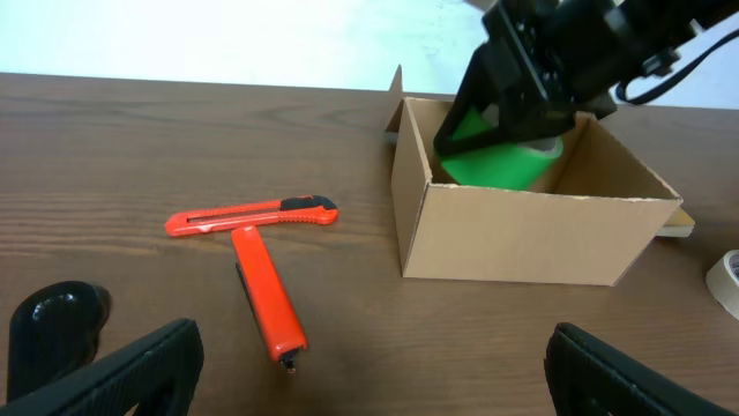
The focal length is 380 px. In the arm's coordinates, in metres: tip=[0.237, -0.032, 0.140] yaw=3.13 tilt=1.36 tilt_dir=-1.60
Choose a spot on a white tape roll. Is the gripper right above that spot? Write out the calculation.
White tape roll: pixel (722, 281)
Where the gripper would land: below the image
Offset right in the image ≈ 0.319 m
Offset up in the image ≈ 0.162 m
Image right, in the arm's axes = (cos(yaw), sin(yaw)) = (cos(3.13), sin(3.13)) = (-1.000, 0.012)
Image up, in the arm's axes = (-sin(yaw), cos(yaw)) = (-0.012, -1.000)
Move = offset right × image right + offset up × image up = 0.319 × (-1.000, 0.012) + 0.162 × (-0.012, -1.000) = (-0.321, -0.158) m
New position = tip + move = (0.237, -0.032) + (-0.321, -0.158) = (-0.084, -0.190) m
Distance to move = √((-0.321)² + (-0.158)²) = 0.358 m
Lined up (within 0.02 m)? 0.358 ≥ 0.02, so no
